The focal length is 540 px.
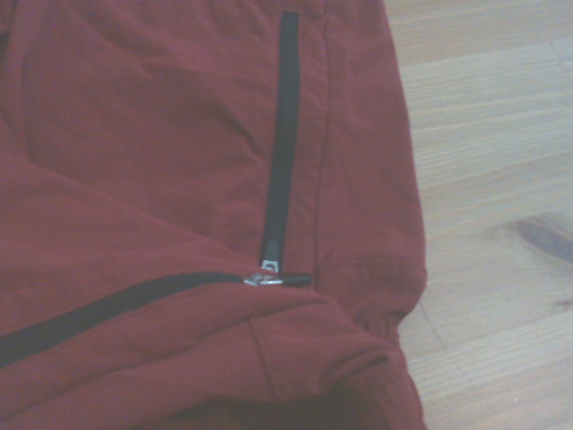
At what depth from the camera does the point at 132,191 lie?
0.248m

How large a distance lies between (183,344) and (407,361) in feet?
0.326

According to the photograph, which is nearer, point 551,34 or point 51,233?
point 51,233

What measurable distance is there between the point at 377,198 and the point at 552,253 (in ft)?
0.301

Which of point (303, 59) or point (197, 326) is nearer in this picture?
point (197, 326)

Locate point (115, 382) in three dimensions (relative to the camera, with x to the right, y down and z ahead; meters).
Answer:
(-0.063, 0.060, 0.203)

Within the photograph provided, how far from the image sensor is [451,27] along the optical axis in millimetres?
313

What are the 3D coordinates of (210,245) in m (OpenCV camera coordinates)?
(-0.032, 0.011, 0.240)

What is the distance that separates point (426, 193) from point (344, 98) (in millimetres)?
64

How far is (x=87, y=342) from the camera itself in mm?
207

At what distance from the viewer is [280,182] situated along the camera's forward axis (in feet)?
0.846

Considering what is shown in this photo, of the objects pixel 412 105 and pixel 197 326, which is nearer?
pixel 197 326

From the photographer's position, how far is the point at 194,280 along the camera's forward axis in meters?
0.222

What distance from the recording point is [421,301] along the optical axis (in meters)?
0.251

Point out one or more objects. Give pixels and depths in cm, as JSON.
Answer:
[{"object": "shorts", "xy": [162, 179], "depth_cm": 25.2}]

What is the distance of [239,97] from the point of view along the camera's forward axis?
26.7 cm

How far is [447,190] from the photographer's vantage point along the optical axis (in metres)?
0.275

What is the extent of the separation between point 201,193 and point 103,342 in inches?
3.13
